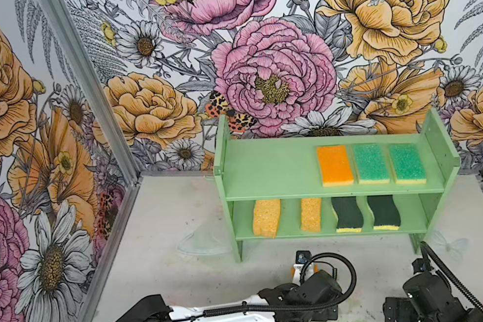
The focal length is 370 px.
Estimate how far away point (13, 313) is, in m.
0.746
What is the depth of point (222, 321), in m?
0.525
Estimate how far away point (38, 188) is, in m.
0.825
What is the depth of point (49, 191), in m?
0.859
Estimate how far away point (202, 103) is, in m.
1.086
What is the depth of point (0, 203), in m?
0.716
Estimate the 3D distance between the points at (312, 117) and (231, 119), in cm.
24.3
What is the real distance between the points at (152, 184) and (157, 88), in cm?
33.3
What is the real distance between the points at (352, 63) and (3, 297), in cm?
95.0
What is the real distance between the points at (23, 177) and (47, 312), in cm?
31.0
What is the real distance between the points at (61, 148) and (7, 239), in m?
0.267
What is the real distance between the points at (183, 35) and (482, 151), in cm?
98.4
